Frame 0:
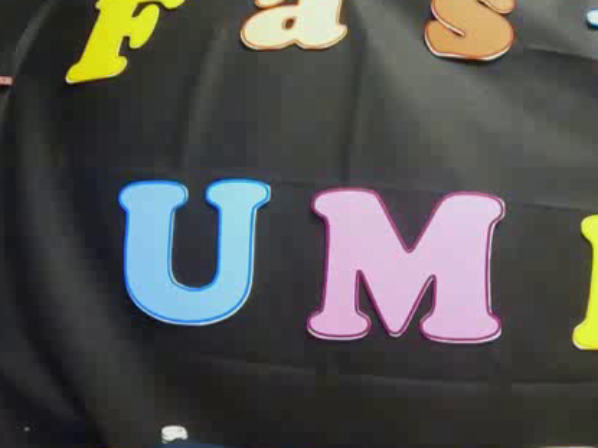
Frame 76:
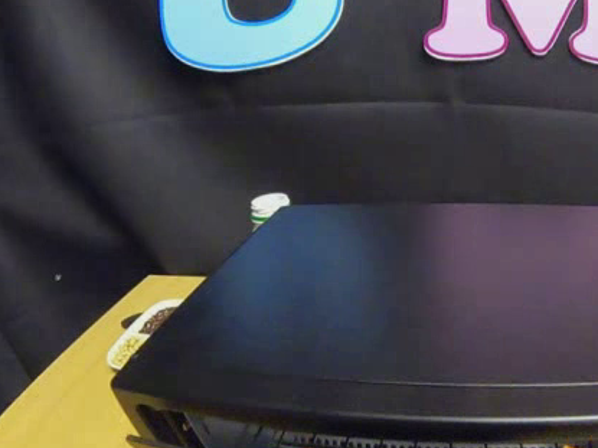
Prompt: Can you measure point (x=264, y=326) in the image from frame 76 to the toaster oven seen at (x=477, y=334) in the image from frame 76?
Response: The distance is about 9.6 cm.

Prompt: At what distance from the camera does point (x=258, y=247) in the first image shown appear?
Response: It's roughly 91.1 cm from the lens.

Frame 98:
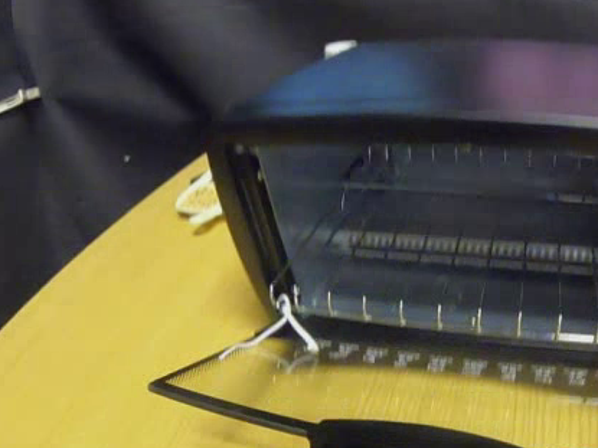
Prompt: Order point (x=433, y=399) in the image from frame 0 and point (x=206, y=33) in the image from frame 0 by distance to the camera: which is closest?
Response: Point (x=433, y=399) in the image from frame 0, it seems.

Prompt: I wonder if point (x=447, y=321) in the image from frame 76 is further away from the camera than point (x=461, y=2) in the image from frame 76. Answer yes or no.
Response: no

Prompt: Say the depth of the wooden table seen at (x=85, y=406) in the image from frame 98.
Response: Close to 33.9 cm.

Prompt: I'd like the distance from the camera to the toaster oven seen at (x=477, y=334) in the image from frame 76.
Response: The camera is 17.7 cm from the toaster oven seen at (x=477, y=334) in the image from frame 76.

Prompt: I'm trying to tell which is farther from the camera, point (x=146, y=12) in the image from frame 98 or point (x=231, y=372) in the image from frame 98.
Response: It's point (x=146, y=12) in the image from frame 98.

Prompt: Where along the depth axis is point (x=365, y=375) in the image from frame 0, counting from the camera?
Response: 82.5 cm or so.

